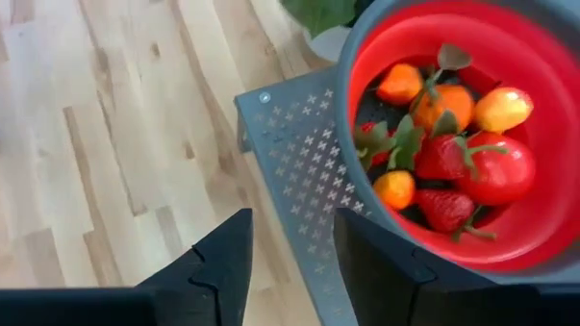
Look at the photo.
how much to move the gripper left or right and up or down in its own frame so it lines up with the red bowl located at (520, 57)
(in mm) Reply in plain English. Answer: The in-plane displacement from the gripper axis to the red bowl located at (520, 57) amounts to 176 mm to the right and 54 mm up.
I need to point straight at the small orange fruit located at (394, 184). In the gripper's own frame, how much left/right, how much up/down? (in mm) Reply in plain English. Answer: Move the gripper 77 mm to the right and 31 mm down.
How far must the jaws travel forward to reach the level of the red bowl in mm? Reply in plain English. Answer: Around 151 mm forward.
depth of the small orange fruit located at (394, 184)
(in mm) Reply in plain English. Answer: Around 222 mm.
